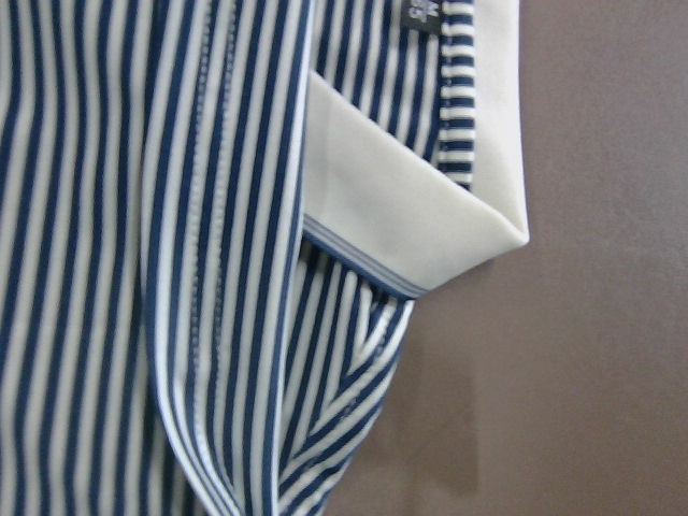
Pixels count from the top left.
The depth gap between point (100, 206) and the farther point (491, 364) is 0.032 m.
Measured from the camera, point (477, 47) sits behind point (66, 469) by 0.025 m.
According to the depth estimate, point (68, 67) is 0.132 m from the camera.
